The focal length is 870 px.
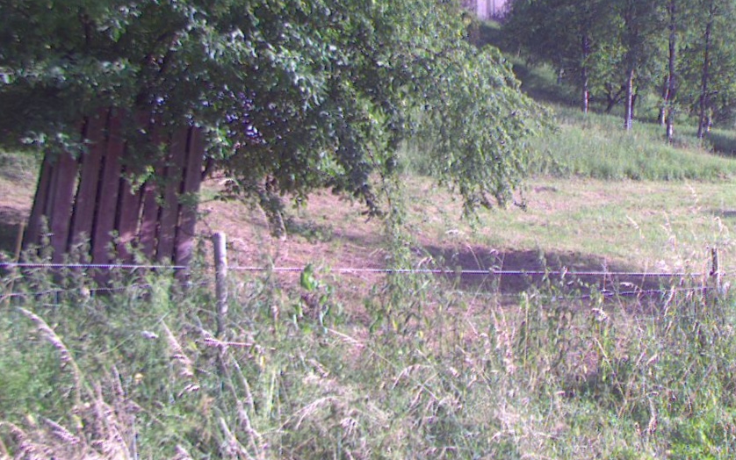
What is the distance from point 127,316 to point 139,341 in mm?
152

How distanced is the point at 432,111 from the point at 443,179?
81 centimetres

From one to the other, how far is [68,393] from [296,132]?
5256 millimetres

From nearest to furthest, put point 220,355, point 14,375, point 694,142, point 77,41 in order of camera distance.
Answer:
point 14,375 → point 220,355 → point 77,41 → point 694,142

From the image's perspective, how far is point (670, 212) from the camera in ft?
88.3

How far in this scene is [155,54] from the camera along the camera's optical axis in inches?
383

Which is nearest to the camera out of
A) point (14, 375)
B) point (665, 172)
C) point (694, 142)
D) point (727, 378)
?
point (14, 375)

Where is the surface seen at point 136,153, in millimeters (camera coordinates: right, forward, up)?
(-2071, 8411, 672)

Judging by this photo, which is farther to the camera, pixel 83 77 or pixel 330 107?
pixel 330 107

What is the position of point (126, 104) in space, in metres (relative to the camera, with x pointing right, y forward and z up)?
(-2.40, 9.33, 1.21)

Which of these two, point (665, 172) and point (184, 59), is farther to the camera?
point (665, 172)

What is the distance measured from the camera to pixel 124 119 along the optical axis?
332 inches

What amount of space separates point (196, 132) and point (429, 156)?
251 centimetres

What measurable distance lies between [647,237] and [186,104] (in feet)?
51.3

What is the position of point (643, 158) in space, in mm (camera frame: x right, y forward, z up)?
(12163, 37317, 3045)

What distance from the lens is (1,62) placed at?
7.82 meters

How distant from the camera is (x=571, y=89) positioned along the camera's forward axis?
7342cm

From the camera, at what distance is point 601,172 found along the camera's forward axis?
35259mm

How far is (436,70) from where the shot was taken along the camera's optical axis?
8441 millimetres

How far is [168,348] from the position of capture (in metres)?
4.43

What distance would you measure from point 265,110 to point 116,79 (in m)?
1.54

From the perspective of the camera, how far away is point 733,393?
6236mm
